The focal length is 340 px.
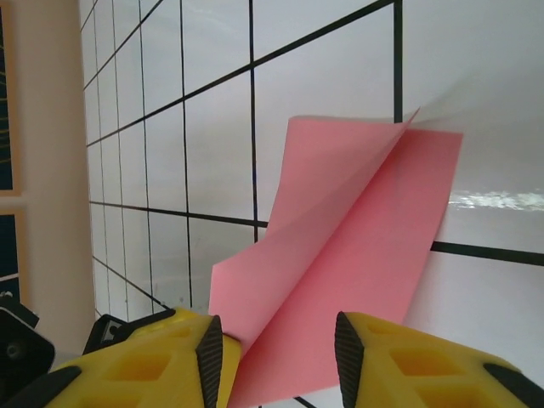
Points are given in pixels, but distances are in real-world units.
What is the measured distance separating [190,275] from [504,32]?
0.267 meters

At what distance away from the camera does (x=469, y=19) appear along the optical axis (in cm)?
11.5

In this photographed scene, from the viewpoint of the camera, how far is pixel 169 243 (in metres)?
0.331

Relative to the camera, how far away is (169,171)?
32.0cm

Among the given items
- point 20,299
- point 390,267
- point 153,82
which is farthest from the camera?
point 20,299

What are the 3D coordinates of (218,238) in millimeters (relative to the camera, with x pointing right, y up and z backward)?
(-40, -23, -255)

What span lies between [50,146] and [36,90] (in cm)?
9.9

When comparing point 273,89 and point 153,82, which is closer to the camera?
point 273,89

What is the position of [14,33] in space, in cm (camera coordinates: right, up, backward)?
(-43.8, 29.7, -56.9)

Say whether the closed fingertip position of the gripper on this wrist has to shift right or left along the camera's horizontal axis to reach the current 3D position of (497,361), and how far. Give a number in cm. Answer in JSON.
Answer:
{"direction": "right", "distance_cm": 4.1}

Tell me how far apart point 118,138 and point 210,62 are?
249 millimetres

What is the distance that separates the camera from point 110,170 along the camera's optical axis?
48.1 cm

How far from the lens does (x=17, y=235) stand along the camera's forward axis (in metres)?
0.579

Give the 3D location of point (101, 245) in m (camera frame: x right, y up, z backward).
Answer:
(-0.283, -0.062, -0.555)

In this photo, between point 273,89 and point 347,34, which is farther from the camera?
point 273,89

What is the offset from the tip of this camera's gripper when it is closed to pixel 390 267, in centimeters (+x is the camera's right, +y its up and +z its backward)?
(4.9, 0.9, -5.0)

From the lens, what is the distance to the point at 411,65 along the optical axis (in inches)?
5.19

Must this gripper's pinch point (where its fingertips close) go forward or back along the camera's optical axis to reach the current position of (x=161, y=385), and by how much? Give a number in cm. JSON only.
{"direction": "back", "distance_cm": 3.5}

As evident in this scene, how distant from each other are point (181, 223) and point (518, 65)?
263 mm

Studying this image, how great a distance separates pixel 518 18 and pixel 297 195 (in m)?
0.114

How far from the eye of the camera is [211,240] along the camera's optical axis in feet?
0.869

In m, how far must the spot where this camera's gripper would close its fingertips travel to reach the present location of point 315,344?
0.096

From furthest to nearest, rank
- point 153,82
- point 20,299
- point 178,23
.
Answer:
point 20,299 > point 153,82 > point 178,23

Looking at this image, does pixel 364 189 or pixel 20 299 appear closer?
pixel 364 189

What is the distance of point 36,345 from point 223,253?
12.3 cm

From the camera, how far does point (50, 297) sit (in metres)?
0.608

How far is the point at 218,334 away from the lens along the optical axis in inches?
3.51
